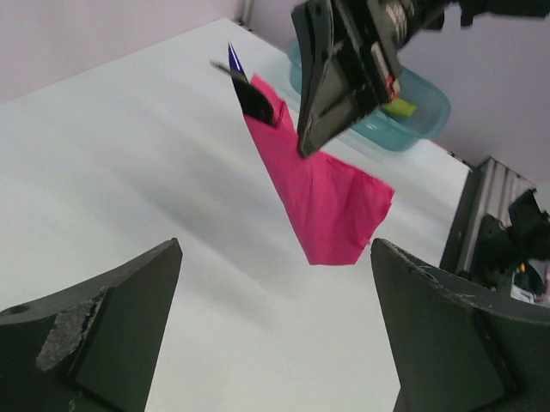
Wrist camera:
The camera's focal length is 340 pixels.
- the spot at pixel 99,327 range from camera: 3.3 in
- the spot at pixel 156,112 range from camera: 23.0 in
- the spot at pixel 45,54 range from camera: 20.5 in
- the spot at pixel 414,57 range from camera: 30.0 in
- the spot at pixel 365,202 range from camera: 11.8 in
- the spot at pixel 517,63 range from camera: 26.4 in
